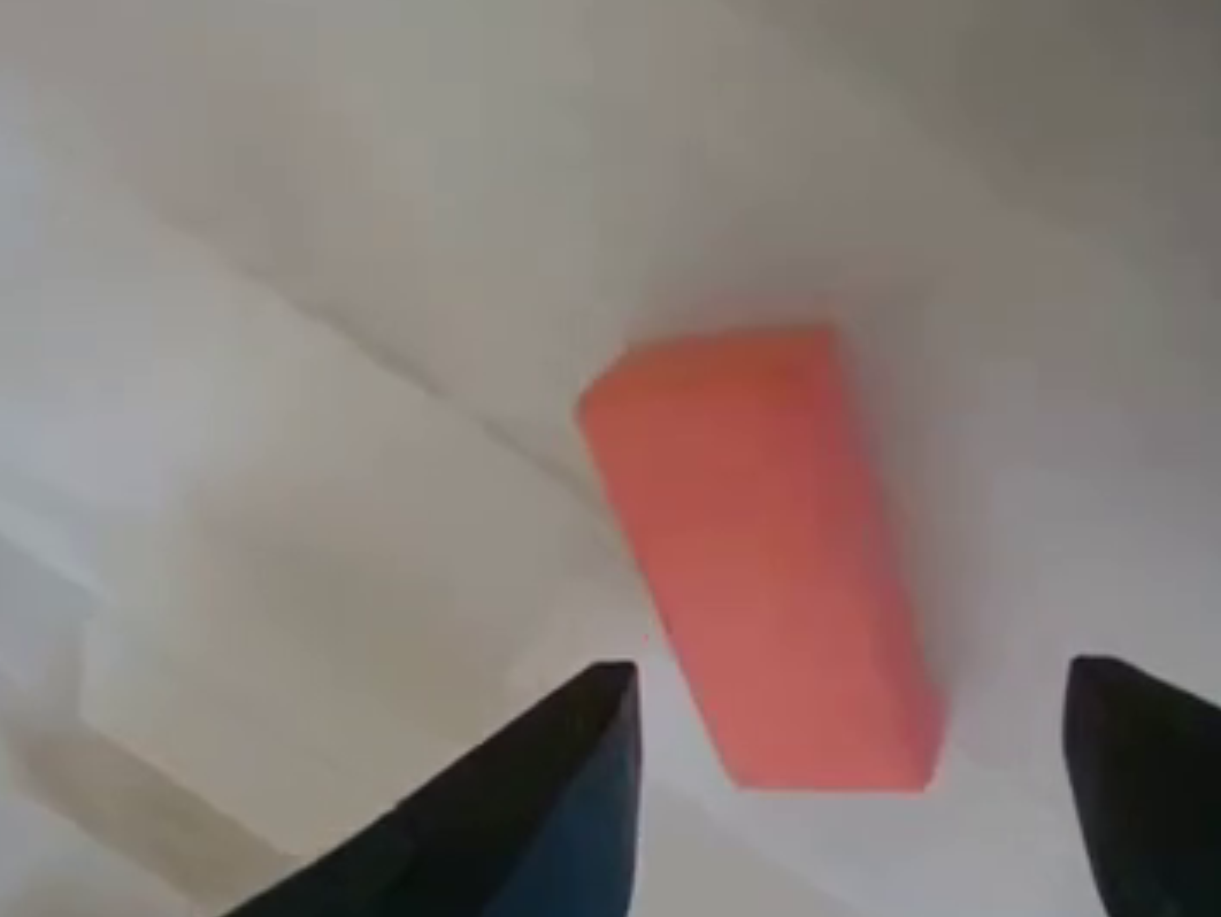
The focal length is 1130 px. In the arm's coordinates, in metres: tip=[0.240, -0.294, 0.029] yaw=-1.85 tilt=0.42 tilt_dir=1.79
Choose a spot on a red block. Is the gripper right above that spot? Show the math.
Red block: pixel (767, 556)
Where the gripper would land: (944, 541)
Offset right in the image ≈ -0.018 m
Offset up in the image ≈ 0.000 m
Image right, in the arm's axes = (cos(yaw), sin(yaw)) = (cos(-1.85), sin(-1.85)) = (-0.276, -0.961)
Image up, in the arm's axes = (-sin(yaw), cos(yaw)) = (0.961, -0.276)
Move = offset right · image right + offset up · image up = -0.018 · (-0.276, -0.961) + 0.000 · (0.961, -0.276) = (0.005, 0.017) m
Target = tip + move = (0.240, -0.294) + (0.005, 0.017) = (0.245, -0.277) m
Distance to move = √(0.005² + 0.017²) = 0.018 m
Lined up (within 0.02 m)? 0.018 < 0.02, so yes
